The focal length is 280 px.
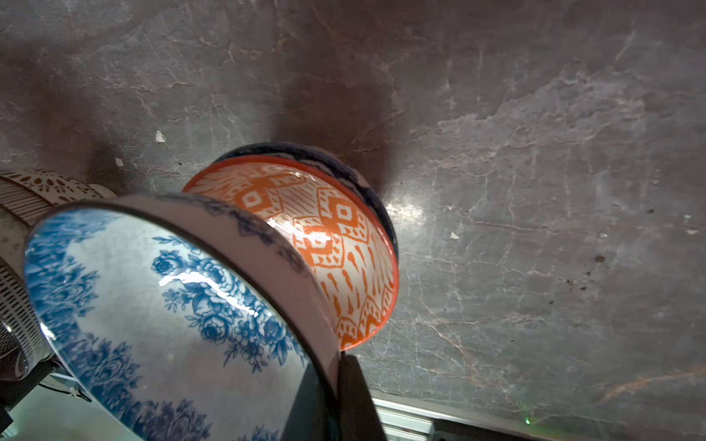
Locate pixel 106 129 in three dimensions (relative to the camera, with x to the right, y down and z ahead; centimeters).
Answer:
(-18.4, -6.3, 19.2)

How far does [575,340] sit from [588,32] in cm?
19.9

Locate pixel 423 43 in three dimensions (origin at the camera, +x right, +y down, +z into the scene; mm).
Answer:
(36, -86, 148)

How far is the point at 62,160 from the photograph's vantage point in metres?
0.209

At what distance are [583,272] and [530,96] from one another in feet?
0.395

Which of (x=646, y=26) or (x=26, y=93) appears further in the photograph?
(x=26, y=93)

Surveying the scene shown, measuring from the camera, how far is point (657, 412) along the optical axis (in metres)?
0.257

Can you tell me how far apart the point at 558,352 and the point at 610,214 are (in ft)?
0.383

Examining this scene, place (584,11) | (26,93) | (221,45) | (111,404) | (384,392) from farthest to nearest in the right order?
(384,392) > (26,93) > (221,45) > (584,11) > (111,404)

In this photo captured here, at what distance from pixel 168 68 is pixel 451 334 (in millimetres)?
279

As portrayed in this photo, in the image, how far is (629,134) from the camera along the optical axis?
159 mm

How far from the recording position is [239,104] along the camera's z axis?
0.567 ft

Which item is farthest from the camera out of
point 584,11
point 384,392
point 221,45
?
point 384,392

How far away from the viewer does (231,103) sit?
17.4cm

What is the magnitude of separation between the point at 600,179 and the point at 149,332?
24.9 cm

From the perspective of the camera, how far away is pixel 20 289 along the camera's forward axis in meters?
0.134

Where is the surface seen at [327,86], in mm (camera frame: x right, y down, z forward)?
(-15, -74, 163)

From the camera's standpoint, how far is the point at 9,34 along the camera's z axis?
0.546ft

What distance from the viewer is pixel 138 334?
120 millimetres

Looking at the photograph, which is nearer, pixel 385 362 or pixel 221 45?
pixel 221 45

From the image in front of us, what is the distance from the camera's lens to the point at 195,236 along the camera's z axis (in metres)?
0.064

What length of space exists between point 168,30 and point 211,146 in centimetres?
6.7

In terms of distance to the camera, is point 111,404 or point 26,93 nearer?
point 111,404
